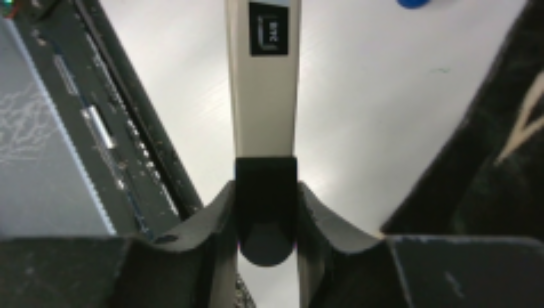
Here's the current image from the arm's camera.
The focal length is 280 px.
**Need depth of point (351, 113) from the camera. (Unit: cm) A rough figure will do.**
Point (351, 113) lies at roughly 29 cm from the camera.

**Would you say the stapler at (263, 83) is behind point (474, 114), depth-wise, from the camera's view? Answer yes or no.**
No

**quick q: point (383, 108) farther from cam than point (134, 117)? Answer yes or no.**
No

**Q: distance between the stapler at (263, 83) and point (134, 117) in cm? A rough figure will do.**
Measured point to point, the stapler at (263, 83) and point (134, 117) are 35 cm apart.

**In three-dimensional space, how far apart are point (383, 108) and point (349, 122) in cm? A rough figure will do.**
The direct distance between point (383, 108) and point (349, 122) works out to 4 cm.

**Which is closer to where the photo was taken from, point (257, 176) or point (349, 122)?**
Between point (349, 122) and point (257, 176), the nearer to the camera turns out to be point (257, 176).

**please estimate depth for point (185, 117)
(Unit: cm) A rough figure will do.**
The camera sees point (185, 117) at a depth of 36 cm.

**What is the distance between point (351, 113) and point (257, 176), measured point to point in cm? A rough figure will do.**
The distance of point (351, 113) from point (257, 176) is about 21 cm.

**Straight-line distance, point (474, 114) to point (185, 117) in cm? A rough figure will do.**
From point (474, 114) to point (185, 117) it is 32 cm.

